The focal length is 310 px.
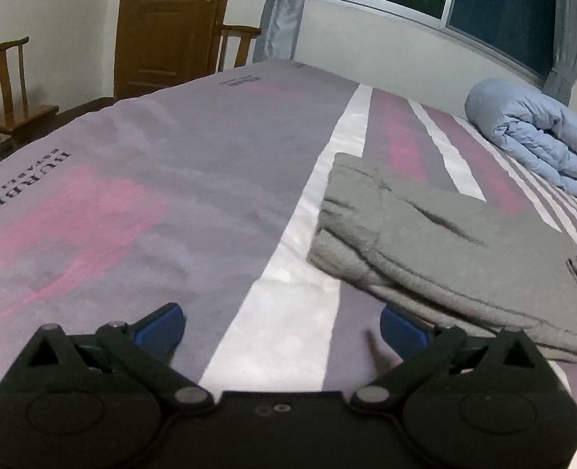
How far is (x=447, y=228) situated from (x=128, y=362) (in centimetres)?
26.5

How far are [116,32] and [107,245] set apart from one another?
204.0cm

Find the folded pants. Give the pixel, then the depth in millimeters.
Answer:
(448,243), 235 millimeters

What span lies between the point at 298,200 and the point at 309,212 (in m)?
0.02

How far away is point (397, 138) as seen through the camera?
0.52 metres

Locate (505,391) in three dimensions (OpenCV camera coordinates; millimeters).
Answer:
(50, 36, 51)

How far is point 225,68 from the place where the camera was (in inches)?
59.87

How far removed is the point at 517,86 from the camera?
0.70 meters

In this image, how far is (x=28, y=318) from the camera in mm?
115

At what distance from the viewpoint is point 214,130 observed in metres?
0.36

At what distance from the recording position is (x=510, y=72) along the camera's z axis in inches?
48.91

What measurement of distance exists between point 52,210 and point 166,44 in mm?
1760

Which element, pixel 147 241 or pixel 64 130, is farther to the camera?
pixel 64 130

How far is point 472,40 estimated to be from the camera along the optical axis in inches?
48.27

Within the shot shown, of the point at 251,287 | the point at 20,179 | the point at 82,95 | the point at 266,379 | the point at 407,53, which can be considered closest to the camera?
the point at 266,379

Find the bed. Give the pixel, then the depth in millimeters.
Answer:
(191, 185), 249 millimeters

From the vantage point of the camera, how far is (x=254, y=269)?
0.620ft

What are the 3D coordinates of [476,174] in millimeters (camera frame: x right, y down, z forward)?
(329, -104, 463)

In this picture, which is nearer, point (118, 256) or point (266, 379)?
point (266, 379)
